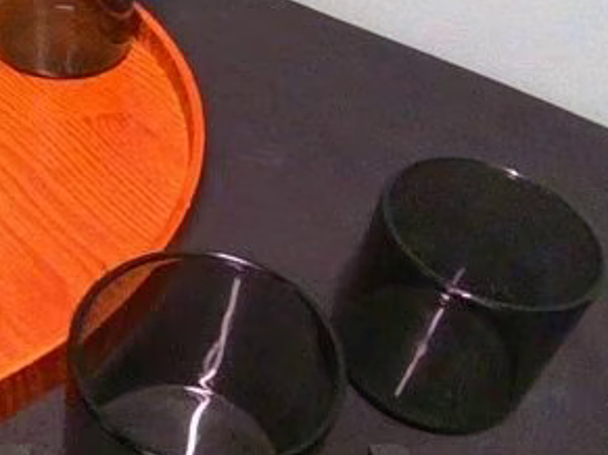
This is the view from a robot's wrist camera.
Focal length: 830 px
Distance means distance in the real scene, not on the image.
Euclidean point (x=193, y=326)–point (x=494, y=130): 21.8 cm
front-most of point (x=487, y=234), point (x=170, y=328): Point (x=170, y=328)
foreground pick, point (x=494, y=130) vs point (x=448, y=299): Point (x=448, y=299)
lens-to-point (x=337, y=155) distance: 36.0 cm
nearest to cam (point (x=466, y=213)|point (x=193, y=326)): Point (x=193, y=326)
